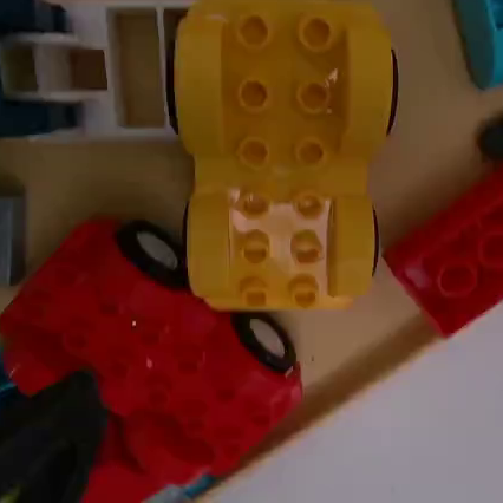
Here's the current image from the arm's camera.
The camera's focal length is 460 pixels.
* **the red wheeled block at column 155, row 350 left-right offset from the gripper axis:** Left: 4.9 centimetres.
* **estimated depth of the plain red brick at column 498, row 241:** 15.4 centimetres.
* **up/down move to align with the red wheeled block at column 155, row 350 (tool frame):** Down: 2.8 centimetres.
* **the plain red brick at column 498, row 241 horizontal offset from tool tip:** Right: 6.4 centimetres.
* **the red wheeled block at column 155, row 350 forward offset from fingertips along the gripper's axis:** 4.4 centimetres.
